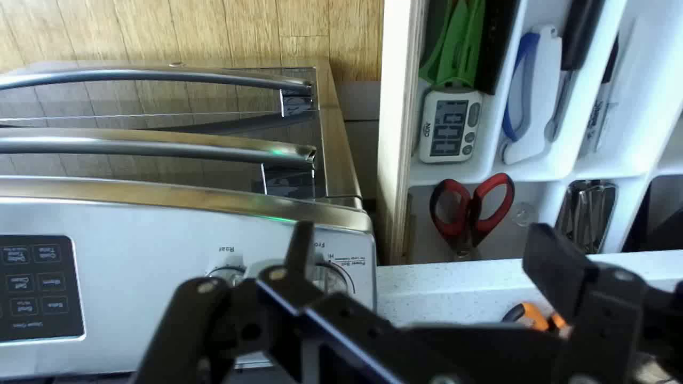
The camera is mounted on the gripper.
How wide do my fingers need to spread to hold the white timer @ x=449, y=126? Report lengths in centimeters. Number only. 6.1
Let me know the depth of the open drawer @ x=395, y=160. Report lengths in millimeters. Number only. 409
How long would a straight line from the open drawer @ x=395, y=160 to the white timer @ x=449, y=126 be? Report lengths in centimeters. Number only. 7.1
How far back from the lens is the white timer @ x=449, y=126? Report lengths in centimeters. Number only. 41.8
